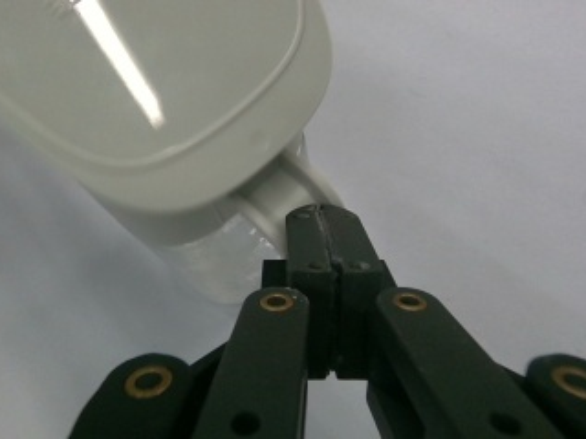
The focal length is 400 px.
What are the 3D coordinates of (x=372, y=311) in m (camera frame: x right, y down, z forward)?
(0.015, 0.017, 0.075)

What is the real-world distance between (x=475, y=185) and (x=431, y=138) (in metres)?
0.036

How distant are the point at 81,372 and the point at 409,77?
0.773ft

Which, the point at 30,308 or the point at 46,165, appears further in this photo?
the point at 46,165

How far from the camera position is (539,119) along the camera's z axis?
0.207 m

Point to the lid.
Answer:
[129,90]

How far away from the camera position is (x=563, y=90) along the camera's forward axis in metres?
0.213

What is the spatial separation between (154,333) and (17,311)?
8.3 cm

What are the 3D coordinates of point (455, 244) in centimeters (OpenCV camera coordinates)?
(7.4, 1.1, 18.3)

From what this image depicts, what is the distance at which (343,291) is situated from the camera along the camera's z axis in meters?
0.079

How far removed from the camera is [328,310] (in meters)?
0.079

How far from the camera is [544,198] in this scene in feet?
0.609

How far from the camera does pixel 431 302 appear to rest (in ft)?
0.241

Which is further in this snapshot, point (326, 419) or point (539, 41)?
point (539, 41)

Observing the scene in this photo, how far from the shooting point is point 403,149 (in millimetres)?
213

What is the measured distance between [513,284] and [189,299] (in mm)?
146

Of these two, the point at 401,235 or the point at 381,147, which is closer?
the point at 401,235

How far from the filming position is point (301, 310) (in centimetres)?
7.1
